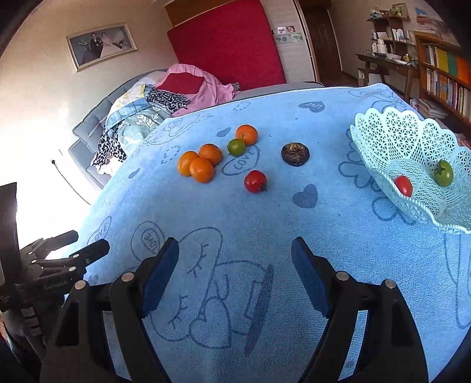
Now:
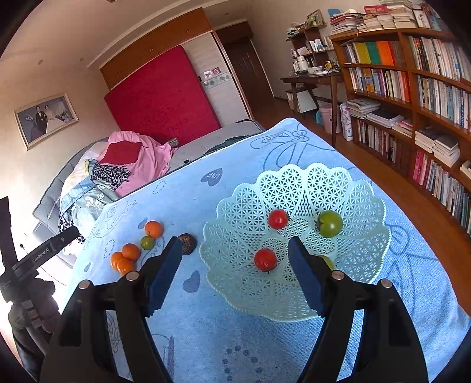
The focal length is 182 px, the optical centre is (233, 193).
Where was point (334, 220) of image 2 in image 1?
[449, 170]
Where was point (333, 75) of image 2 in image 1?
[410, 68]
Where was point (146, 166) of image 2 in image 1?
[207, 99]
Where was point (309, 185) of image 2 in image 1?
[423, 136]
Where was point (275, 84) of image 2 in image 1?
[346, 59]
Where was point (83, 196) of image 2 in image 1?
[135, 115]
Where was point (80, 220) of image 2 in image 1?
[126, 137]
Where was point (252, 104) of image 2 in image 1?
[320, 71]
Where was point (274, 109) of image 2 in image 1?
[340, 82]
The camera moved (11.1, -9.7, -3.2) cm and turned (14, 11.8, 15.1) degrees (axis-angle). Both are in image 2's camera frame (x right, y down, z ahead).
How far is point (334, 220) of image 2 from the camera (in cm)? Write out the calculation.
In image 1: (449, 170)
Lens distortion: too large to triangulate
Depth by eye ≈ 18.9 cm
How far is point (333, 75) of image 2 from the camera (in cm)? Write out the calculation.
In image 1: (410, 68)
Lens distortion: too large to triangulate
Depth by eye ≈ 121.2 cm
